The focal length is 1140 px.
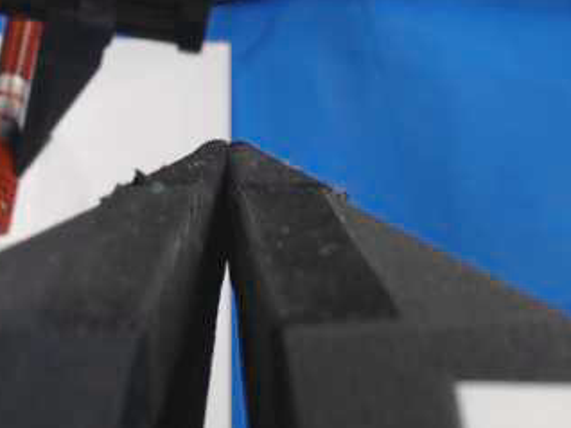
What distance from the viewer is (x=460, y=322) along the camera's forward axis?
0.205 feet

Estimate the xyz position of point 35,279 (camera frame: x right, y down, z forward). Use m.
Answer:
(-0.015, 0.004, 0.069)

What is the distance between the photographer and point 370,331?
0.06 metres

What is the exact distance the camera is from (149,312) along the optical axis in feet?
0.21

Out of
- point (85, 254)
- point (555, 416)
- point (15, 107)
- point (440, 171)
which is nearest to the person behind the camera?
point (555, 416)

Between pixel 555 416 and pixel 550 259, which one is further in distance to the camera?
pixel 550 259

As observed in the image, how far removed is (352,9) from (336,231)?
0.63 metres

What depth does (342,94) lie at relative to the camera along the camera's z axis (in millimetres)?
629

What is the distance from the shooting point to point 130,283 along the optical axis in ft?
0.23

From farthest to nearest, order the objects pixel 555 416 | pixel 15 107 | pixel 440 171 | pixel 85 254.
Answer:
pixel 440 171, pixel 15 107, pixel 85 254, pixel 555 416

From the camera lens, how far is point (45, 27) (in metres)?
0.40

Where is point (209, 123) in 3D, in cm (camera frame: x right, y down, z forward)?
(-3.9, -4.7, 59.0)

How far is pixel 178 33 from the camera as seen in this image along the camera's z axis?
0.41m

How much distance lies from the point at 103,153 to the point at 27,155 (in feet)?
0.41

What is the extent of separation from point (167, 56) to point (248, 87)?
5.1 centimetres

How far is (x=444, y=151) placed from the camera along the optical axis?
23.45 inches

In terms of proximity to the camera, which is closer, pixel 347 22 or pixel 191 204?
pixel 191 204

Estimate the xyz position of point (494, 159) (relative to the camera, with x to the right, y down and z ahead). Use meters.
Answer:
(0.107, -0.028, 0.595)

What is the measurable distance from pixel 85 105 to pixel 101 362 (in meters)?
0.55

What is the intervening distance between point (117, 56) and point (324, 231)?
56.5 centimetres

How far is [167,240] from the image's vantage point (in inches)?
3.16

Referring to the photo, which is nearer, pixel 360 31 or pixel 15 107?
pixel 15 107
